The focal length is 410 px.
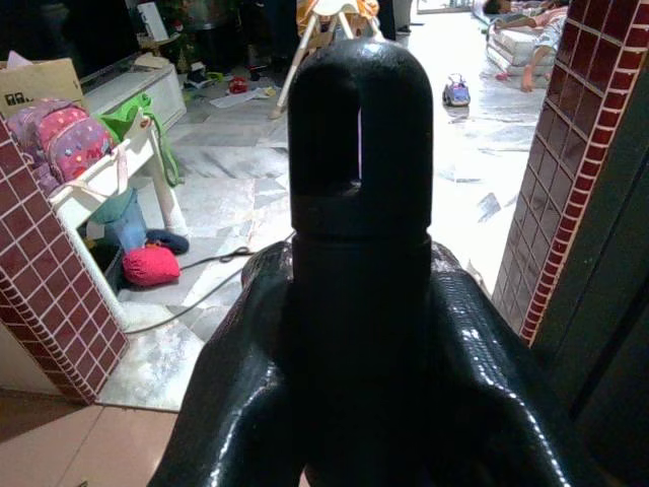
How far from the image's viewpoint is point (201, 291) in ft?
4.012

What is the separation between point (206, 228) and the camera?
147.5 cm

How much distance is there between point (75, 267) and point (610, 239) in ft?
3.237

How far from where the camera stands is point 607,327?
61.8 centimetres

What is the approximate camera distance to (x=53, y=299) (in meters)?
0.835

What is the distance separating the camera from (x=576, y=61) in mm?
508

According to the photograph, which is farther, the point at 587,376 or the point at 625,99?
the point at 587,376

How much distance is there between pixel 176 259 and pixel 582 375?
3.748 feet

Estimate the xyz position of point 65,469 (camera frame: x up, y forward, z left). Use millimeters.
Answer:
(-474, 851, 535)

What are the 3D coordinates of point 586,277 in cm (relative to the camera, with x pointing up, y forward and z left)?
(-5.3, 57.1, -36.3)

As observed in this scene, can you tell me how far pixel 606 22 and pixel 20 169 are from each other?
0.926 m

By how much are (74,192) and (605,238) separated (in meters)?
1.037

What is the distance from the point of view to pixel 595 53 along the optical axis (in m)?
0.463

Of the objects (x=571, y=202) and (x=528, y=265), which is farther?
(x=528, y=265)

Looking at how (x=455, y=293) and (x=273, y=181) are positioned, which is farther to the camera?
(x=273, y=181)

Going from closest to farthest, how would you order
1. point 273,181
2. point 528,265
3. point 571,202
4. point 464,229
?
point 571,202, point 528,265, point 464,229, point 273,181

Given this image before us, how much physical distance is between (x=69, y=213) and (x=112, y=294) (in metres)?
0.239

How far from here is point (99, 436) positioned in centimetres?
89.7

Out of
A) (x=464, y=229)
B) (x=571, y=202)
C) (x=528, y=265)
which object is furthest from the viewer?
(x=464, y=229)

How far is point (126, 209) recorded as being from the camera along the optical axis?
51.01 inches

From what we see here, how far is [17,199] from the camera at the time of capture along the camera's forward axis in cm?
75.2

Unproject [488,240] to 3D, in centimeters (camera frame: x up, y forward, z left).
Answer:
(-0.5, 114.2, -45.1)

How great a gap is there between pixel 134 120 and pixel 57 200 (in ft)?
1.059
